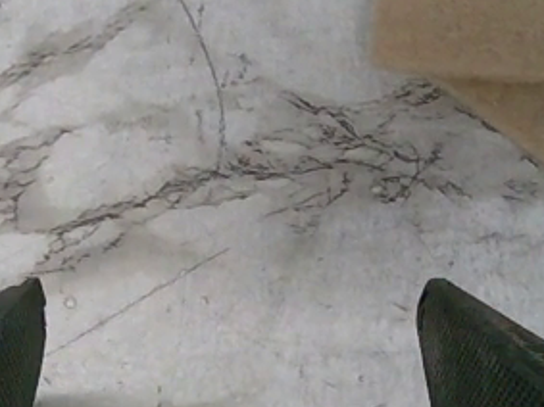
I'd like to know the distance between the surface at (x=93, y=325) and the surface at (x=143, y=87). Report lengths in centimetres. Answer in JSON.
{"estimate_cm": 11.9}
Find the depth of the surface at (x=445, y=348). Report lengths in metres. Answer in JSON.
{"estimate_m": 0.132}
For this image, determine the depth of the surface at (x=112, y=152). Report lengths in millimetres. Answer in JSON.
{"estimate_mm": 359}
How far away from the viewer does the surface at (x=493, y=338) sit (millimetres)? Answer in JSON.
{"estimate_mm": 111}
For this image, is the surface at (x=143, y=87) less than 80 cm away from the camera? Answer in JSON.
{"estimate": true}
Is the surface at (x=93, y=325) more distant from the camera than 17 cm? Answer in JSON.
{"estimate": true}
